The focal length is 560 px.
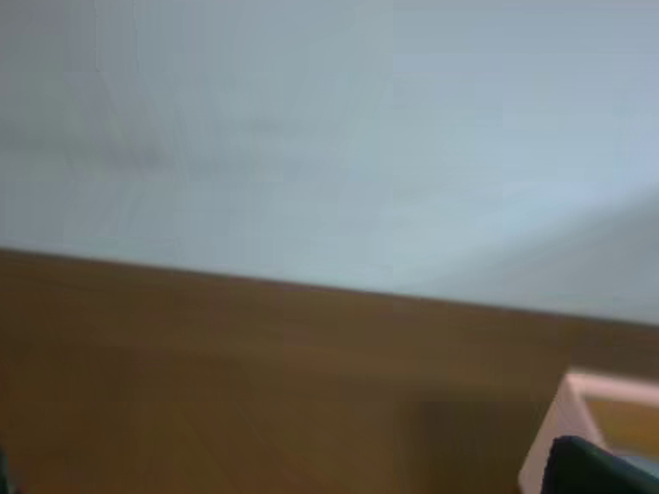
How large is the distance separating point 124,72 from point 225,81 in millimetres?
100

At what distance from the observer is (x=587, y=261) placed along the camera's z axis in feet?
2.074

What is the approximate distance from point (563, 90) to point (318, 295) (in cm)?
31.6

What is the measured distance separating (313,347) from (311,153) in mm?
196

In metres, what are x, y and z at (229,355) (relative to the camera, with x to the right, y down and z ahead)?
(-0.092, 0.100, 0.501)

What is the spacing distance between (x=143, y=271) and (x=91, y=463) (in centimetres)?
27.4

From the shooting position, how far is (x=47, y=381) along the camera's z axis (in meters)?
0.436

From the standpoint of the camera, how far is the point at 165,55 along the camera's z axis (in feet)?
1.747

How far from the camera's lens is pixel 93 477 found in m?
0.361

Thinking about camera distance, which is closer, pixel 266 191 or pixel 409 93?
pixel 409 93

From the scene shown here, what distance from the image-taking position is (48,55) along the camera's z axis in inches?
20.89

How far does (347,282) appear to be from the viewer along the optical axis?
64.0 centimetres

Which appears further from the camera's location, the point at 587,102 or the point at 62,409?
the point at 587,102

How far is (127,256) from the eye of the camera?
623mm

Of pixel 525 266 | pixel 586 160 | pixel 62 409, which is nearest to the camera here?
pixel 62 409

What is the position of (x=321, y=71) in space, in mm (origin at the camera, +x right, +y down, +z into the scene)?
(-9, -167, 540)

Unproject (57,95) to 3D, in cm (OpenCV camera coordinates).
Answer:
(-27.4, -15.3, 54.6)

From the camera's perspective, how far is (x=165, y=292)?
581mm

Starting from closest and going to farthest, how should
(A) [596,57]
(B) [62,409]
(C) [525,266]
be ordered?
(B) [62,409]
(A) [596,57]
(C) [525,266]

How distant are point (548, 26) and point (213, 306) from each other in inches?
16.21

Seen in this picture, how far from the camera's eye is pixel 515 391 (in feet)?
1.682

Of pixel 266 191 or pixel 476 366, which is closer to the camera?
pixel 476 366

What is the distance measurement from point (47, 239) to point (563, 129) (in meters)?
0.562
